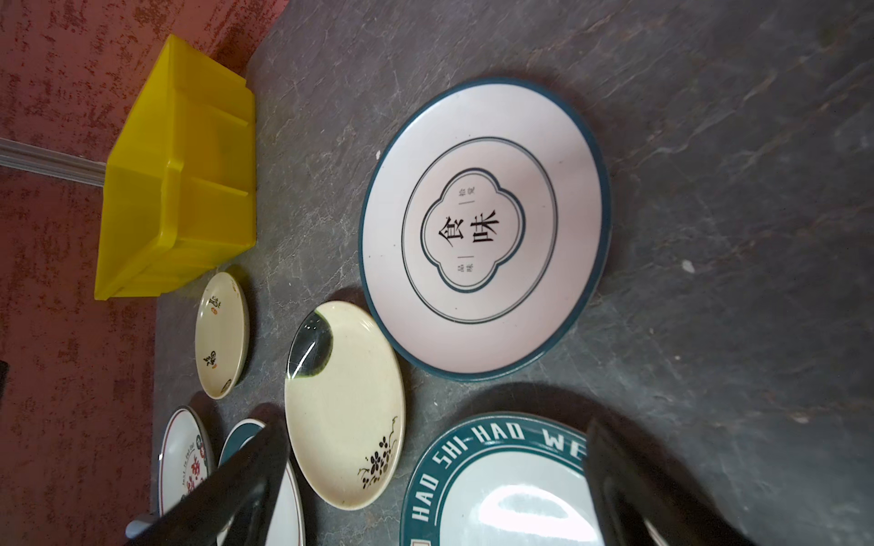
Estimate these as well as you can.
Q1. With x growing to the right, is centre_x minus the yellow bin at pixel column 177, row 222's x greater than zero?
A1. Yes.

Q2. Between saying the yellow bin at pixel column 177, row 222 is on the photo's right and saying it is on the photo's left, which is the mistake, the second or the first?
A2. The first.

